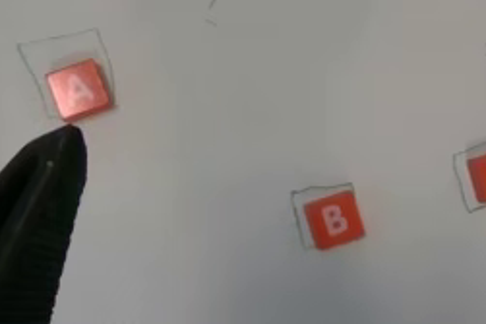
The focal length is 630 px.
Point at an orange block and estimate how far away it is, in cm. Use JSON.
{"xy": [332, 214], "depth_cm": 38.2}
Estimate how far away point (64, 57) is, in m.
0.382
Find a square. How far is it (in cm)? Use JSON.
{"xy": [78, 86], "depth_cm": 36.8}
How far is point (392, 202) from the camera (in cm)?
40.2
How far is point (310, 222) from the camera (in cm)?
38.2
